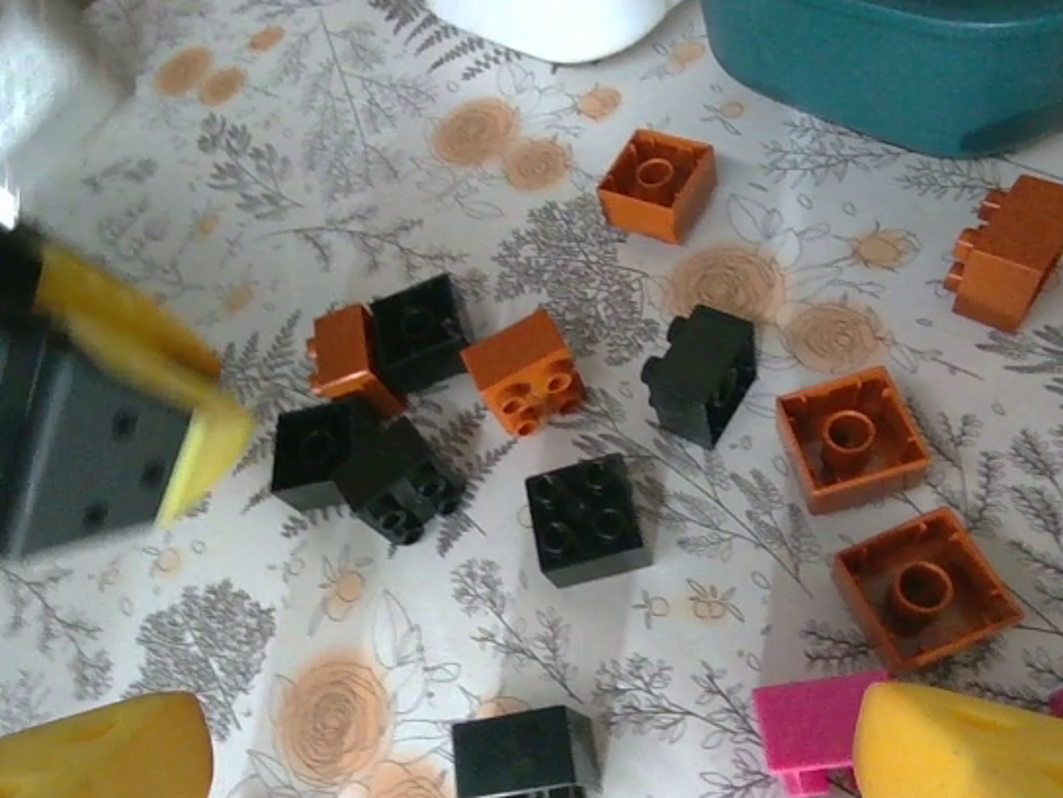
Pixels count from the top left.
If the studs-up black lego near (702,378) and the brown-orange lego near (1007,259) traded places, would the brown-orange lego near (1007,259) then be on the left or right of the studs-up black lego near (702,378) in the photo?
left
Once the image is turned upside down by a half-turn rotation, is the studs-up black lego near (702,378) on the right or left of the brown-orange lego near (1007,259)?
right
